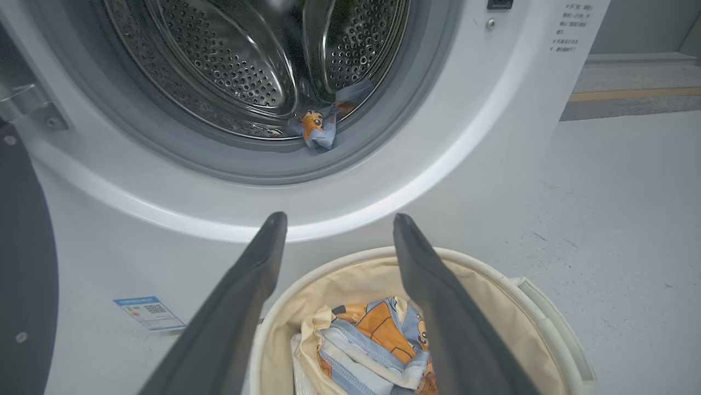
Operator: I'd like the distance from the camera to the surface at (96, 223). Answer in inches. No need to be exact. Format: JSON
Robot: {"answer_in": 11}
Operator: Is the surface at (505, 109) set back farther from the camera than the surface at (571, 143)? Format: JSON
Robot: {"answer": false}
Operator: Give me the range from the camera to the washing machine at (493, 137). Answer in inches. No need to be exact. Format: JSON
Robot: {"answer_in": 11}
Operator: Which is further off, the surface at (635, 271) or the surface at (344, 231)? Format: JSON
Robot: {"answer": "surface at (635, 271)"}
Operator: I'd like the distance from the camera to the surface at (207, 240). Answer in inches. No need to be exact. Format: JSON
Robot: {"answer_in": 13}
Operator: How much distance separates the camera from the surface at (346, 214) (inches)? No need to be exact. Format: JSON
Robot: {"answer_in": 14}
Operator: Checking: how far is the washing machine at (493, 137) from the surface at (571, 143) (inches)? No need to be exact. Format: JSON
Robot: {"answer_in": 36}
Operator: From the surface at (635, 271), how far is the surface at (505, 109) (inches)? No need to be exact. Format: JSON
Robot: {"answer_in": 24}
